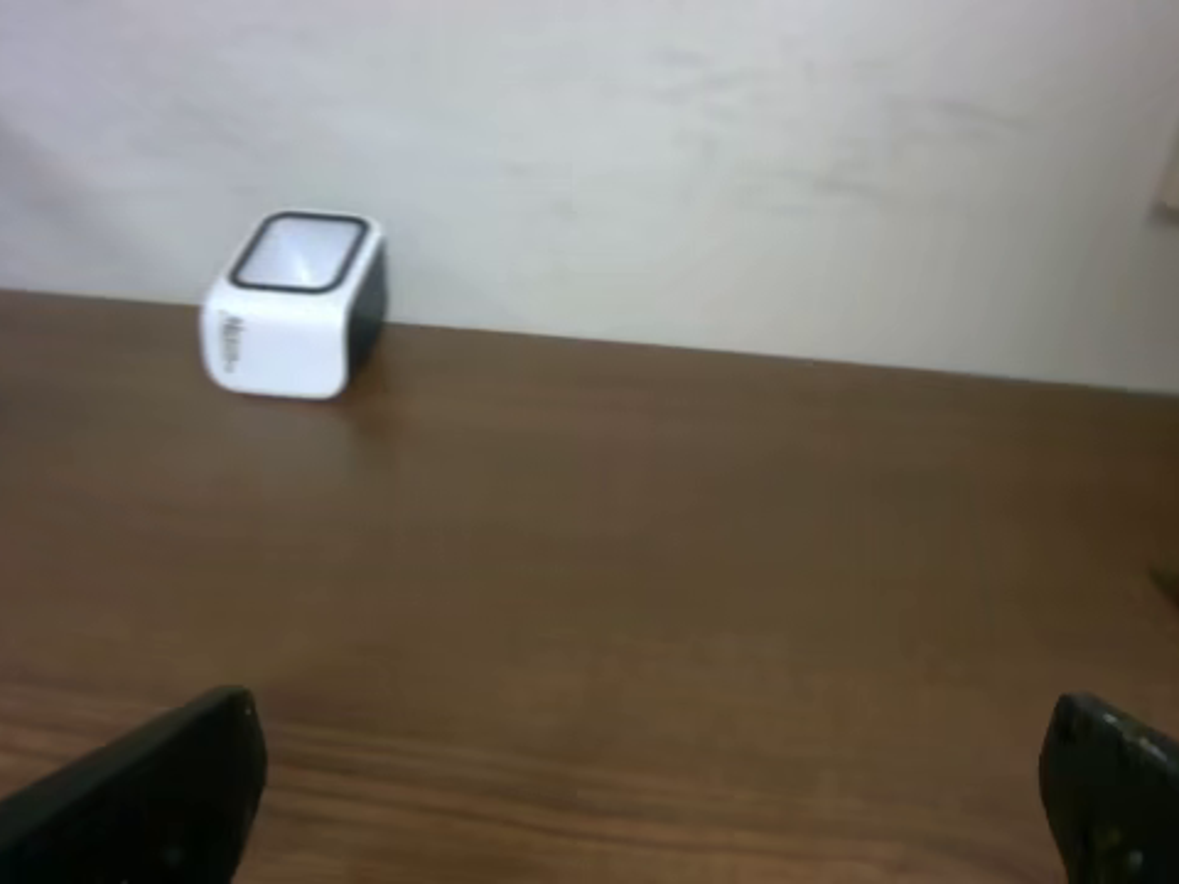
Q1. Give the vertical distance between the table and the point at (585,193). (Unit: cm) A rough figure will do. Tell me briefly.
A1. It's 11 cm up.

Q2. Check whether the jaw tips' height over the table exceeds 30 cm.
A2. no

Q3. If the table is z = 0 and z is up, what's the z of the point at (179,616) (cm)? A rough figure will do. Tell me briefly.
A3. It's 0 cm up.

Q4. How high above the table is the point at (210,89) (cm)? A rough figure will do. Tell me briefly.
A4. Its height is 16 cm.

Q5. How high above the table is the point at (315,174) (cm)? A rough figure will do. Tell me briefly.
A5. Its height is 11 cm.

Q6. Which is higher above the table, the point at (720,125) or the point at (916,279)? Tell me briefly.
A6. The point at (720,125) is higher.

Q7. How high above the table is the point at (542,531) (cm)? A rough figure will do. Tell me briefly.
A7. Its height is 0 cm.

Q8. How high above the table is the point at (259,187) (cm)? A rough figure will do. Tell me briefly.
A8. It's 10 cm up.

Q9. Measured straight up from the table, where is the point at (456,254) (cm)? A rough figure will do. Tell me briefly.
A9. It's 6 cm up.

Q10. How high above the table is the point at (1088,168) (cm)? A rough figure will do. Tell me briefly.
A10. It's 16 cm up.

